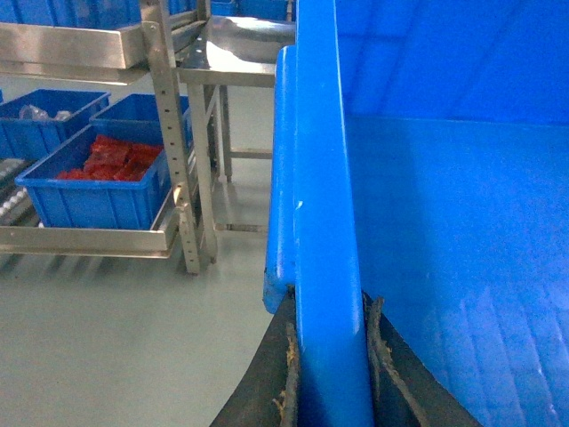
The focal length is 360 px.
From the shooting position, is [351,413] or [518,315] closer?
[351,413]

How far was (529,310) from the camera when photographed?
246mm

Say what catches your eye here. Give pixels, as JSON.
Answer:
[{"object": "metal-framed rack", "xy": [99, 238]}]

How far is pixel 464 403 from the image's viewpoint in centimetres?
19.8

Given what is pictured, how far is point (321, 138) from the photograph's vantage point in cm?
9.9

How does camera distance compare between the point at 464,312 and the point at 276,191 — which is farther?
the point at 464,312

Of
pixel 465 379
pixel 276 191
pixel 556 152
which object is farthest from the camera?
pixel 556 152

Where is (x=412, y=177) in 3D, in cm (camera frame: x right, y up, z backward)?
(9.7, 3.6, -29.1)

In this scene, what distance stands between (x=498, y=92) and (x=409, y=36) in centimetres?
10.8

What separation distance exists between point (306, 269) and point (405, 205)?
0.215m

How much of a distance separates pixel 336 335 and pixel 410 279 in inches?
7.35

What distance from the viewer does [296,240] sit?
89mm

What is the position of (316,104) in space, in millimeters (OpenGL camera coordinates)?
(7, 35, -107)

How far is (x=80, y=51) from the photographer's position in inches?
28.16

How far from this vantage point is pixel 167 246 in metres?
1.080

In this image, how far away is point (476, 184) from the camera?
29.2 centimetres

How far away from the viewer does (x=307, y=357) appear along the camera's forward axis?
75 millimetres

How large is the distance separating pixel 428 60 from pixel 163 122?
0.816 metres
